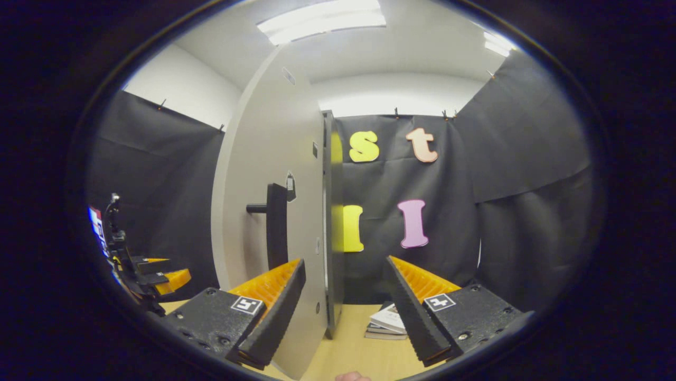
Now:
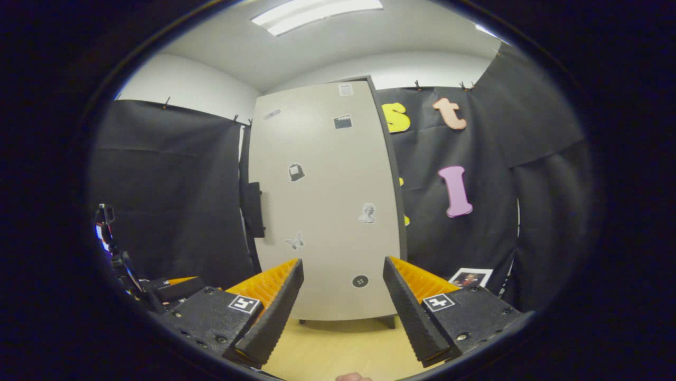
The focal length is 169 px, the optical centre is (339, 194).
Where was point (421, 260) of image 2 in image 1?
hidden
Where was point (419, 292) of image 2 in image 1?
on the gripper
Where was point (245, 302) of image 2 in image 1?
on the gripper
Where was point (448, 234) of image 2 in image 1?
hidden
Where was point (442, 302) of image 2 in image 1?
on the gripper
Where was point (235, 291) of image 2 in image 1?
on the gripper
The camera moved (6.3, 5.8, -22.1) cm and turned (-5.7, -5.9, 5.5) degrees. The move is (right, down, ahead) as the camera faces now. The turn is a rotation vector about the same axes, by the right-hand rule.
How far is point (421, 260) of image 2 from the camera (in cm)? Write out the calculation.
In image 1: hidden, so can't triangulate
Depth ≈ 83.9 cm
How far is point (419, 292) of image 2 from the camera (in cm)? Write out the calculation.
In image 1: it moves with the camera, so can't triangulate
Depth ≈ 8.2 cm
